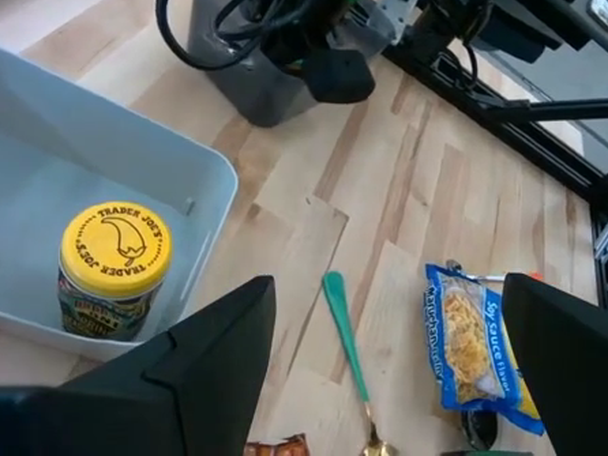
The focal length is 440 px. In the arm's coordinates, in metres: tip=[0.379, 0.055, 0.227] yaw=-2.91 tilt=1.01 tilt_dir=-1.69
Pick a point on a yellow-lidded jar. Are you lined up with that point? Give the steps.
Yellow-lidded jar: at (115, 257)
Spot straight below the gripper: (192, 420)
Error right in the image ≈ -0.068 m
Error up in the image ≈ 0.052 m
Image right, in the arm's axes = (cos(yaw), sin(yaw)) = (cos(-2.91), sin(-2.91)) = (-0.973, -0.230)
Image up, in the arm's axes = (-sin(yaw), cos(yaw)) = (0.230, -0.973)
Move = error right × image right + error up × image up = -0.068 × (-0.973, -0.230) + 0.052 × (0.230, -0.973) = (0.078, -0.035) m
Goal = tip + move = (0.379, 0.055) + (0.078, -0.035) = (0.457, 0.020) m
Distance to move = √(0.078² + (-0.035)²) = 0.085 m
Lined up (within 0.02 m)? 0.085 ≥ 0.02, so no
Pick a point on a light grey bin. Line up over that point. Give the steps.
Light grey bin: at (26, 147)
Spot straight below the gripper: (192, 420)
Error right in the image ≈ -0.150 m
Error up in the image ≈ 0.169 m
Image right, in the arm's axes = (cos(yaw), sin(yaw)) = (cos(-2.91), sin(-2.91)) = (-0.973, -0.230)
Image up, in the arm's axes = (-sin(yaw), cos(yaw)) = (0.230, -0.973)
Move = error right × image right + error up × image up = -0.150 × (-0.973, -0.230) + 0.169 × (0.230, -0.973) = (0.185, -0.130) m
Goal = tip + move = (0.379, 0.055) + (0.185, -0.130) = (0.564, -0.075) m
Distance to move = √(0.185² + (-0.130)²) = 0.226 m
Lined up already (within 0.02 m)? 0.226 ≥ 0.02, so no
